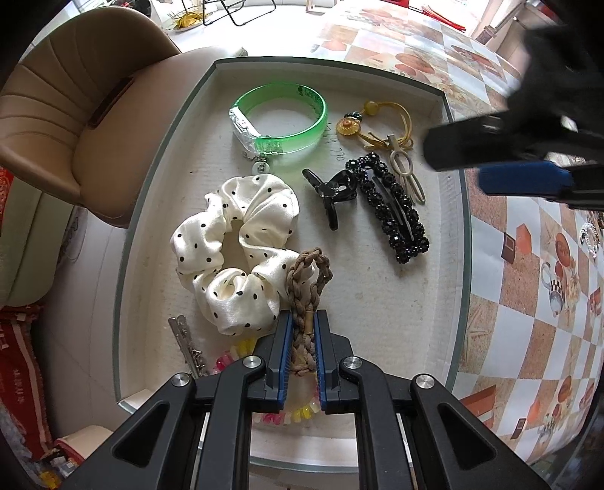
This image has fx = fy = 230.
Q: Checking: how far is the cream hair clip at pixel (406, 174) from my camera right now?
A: 150 mm
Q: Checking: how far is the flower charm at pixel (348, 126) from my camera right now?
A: 154 mm
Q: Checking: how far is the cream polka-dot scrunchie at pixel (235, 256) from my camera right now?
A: 132 mm
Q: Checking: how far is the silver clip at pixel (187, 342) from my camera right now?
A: 130 mm
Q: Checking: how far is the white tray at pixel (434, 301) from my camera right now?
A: 142 mm
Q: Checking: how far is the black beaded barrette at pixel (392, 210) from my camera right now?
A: 142 mm
